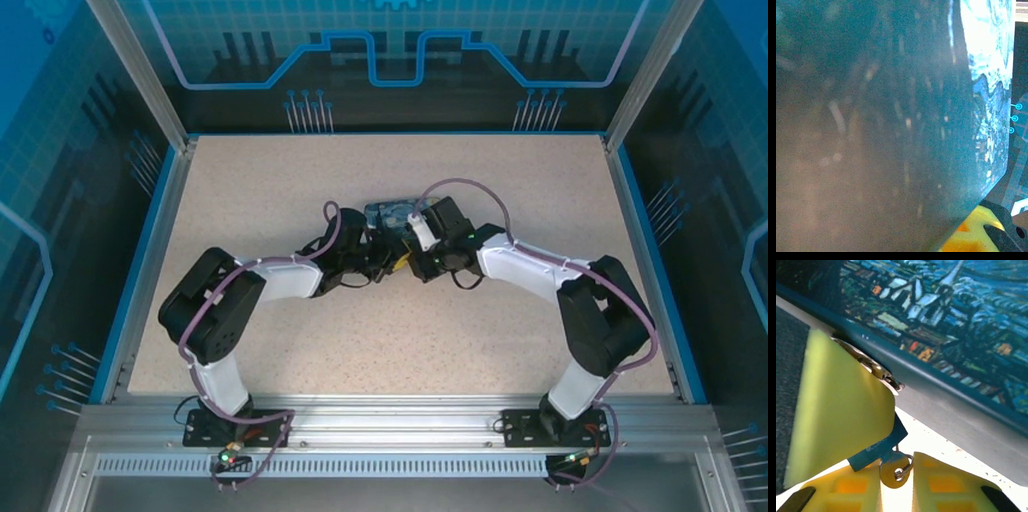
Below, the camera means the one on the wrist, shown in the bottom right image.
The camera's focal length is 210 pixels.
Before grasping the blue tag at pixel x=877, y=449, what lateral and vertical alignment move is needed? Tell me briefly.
You'd go 0.7 cm left and 2.0 cm up.

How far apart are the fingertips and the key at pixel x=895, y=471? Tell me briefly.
1.2 cm from the fingertips.

